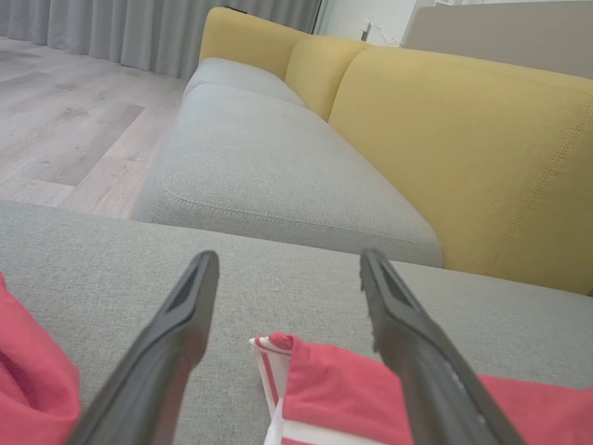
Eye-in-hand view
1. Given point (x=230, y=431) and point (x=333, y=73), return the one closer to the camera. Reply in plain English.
Point (x=230, y=431) is nearer the lens.
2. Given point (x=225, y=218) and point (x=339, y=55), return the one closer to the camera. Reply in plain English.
Point (x=225, y=218) is nearer the lens.
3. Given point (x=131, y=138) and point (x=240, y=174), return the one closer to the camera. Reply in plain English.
Point (x=240, y=174) is nearer the lens.
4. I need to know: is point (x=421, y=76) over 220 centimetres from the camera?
No.
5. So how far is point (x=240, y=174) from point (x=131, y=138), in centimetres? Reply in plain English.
The distance is about 125.3 centimetres.
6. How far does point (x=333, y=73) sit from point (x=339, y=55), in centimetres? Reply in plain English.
Best guess: 8.1 centimetres.
